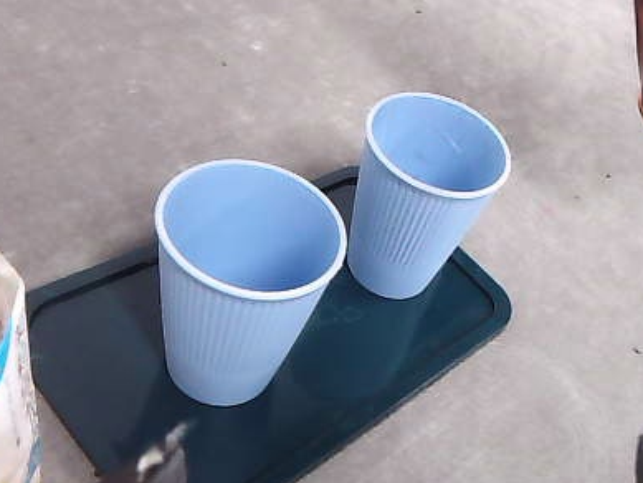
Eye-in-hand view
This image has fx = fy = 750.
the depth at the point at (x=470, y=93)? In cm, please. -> 65.5 centimeters
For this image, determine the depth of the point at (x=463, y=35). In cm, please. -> 71.8 centimeters
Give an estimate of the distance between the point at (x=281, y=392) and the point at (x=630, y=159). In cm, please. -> 41.3 centimeters
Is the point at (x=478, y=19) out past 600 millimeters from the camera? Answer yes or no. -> yes
